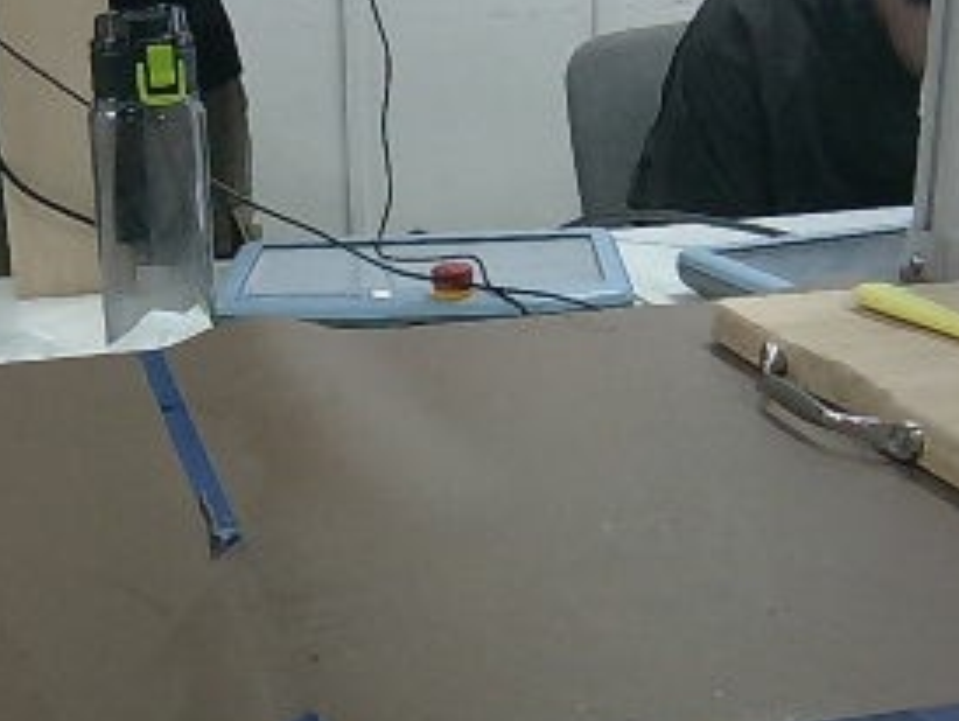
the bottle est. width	2.6 inches
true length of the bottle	6.9 inches
